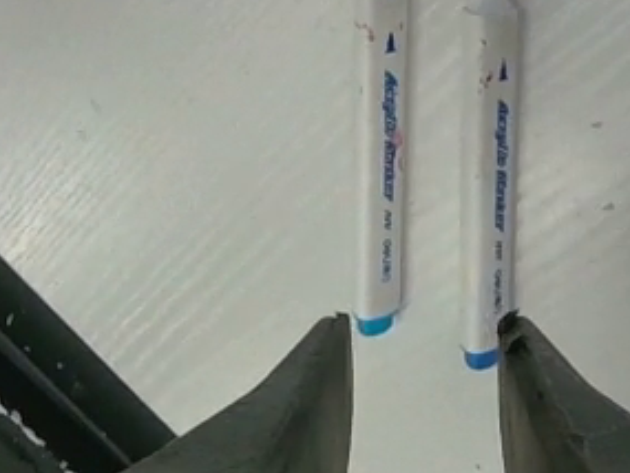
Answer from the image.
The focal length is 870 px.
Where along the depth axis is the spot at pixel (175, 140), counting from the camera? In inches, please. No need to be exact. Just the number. 10
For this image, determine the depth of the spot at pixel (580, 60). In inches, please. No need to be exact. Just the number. 7
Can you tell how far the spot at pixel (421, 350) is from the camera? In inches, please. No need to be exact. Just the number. 9
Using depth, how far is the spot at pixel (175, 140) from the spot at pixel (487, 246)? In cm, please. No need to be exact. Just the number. 9
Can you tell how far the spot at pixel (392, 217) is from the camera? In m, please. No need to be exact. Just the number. 0.22
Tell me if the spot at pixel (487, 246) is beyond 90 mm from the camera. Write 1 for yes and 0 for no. 1
